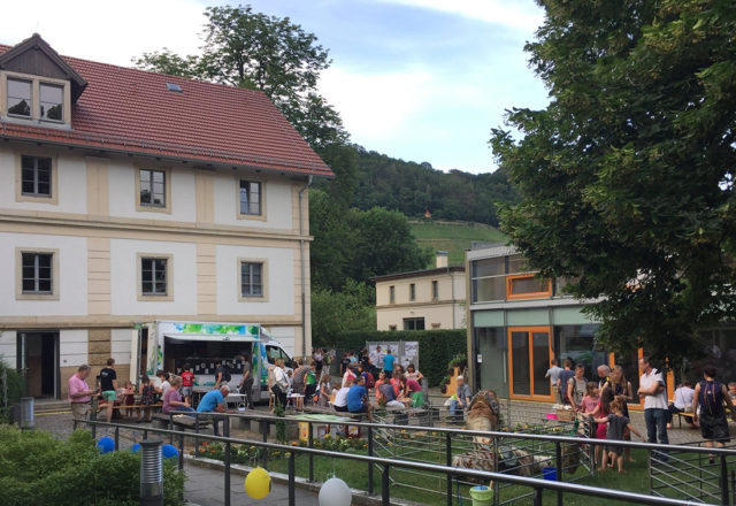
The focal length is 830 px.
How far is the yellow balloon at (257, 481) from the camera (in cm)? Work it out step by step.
Edges: (257, 466), (257, 499)
Actual size ≈ 34.2 cm
Size in pixels = 499 - 466 = 33 px
Depth = focal length × actual size / size in pixels = 830 × 34.2 / 33 = 860.2 cm
